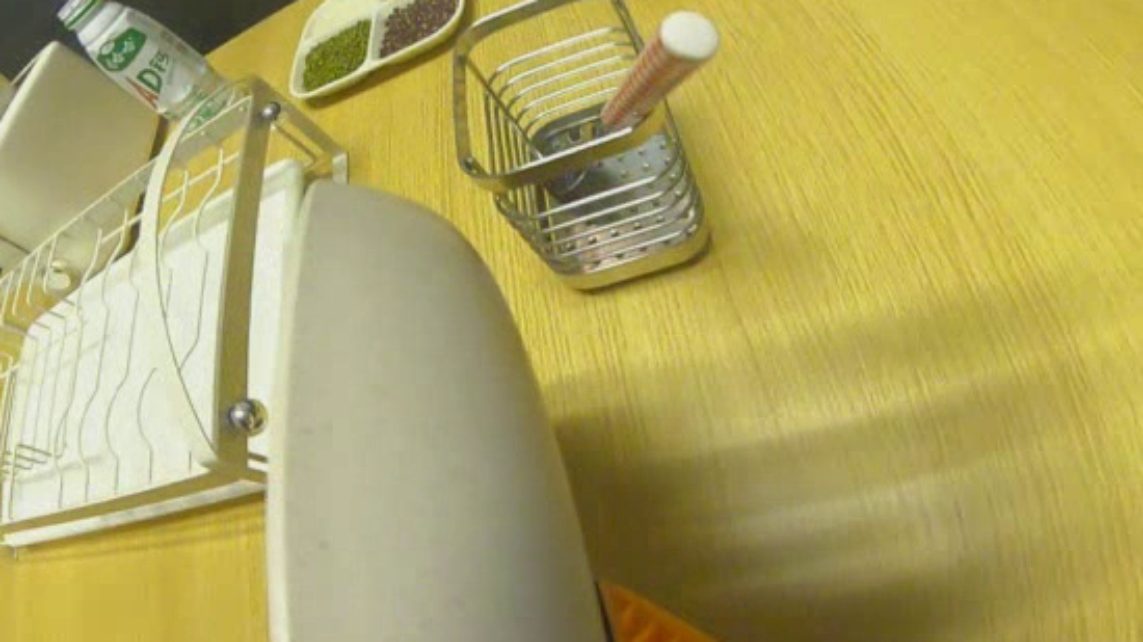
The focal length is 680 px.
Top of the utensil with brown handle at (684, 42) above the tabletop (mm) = 152
